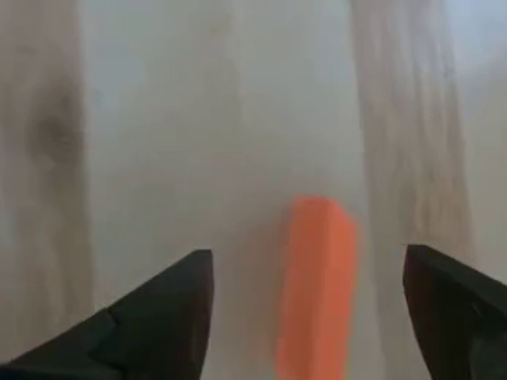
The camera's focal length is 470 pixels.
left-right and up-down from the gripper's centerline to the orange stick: right: 0.4 cm, then down: 2.3 cm
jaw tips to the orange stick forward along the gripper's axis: 2.2 cm
